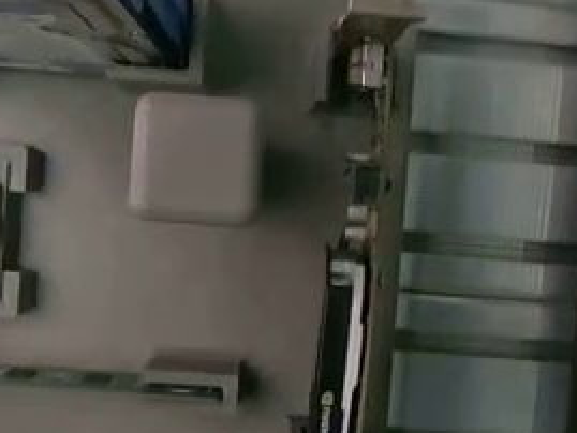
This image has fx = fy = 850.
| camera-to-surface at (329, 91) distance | 0.292 meters |
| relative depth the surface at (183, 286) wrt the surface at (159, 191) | 0.142 meters |
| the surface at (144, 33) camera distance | 0.244 meters |
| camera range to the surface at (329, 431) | 0.258 meters |
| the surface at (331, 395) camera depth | 0.257 meters |
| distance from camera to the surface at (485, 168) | 0.338 meters |
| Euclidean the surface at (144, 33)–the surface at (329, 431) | 0.131 meters |
